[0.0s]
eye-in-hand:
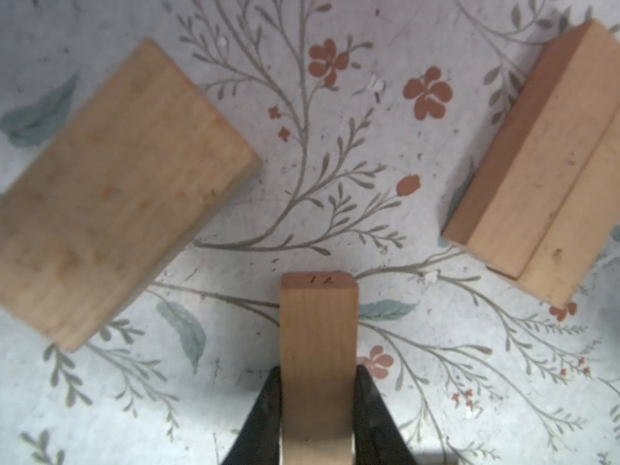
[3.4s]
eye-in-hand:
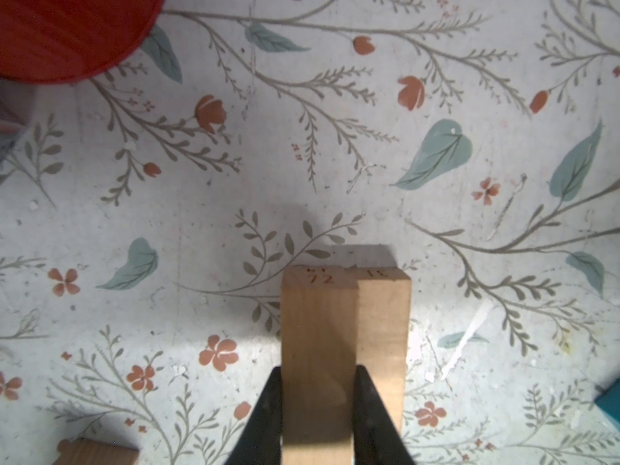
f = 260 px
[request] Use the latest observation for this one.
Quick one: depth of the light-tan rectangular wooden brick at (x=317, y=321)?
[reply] 8.3 cm
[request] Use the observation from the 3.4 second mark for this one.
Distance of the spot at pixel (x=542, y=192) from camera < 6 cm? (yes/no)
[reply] no
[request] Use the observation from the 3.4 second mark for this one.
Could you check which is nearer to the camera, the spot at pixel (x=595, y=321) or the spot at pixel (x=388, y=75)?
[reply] the spot at pixel (x=388, y=75)
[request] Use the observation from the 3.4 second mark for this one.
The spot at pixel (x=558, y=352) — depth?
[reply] 12.2 cm
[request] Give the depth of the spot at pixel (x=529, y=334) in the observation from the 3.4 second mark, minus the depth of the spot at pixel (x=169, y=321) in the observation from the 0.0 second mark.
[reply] 2.9 cm
